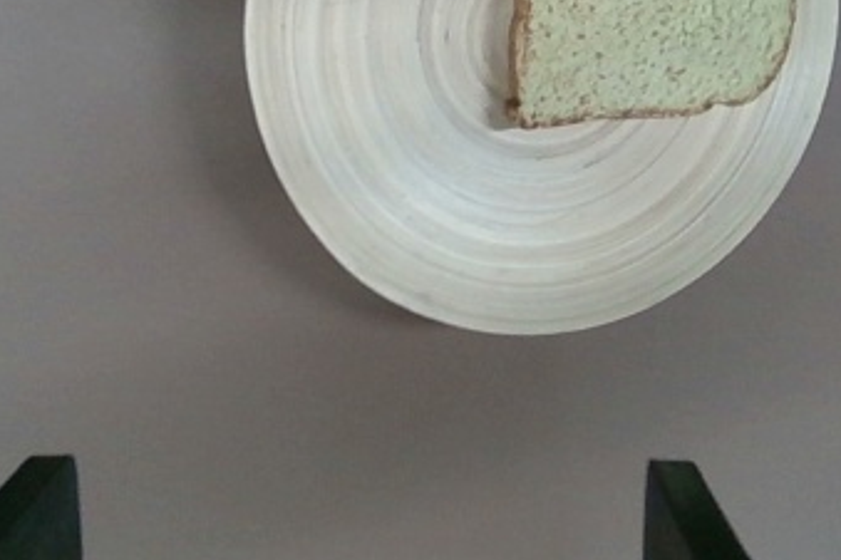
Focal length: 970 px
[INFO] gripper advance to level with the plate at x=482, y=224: 32.4 centimeters
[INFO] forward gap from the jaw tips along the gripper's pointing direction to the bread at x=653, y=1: 32.0 centimeters
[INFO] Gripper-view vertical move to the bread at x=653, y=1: Up
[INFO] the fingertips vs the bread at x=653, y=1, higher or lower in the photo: Lower
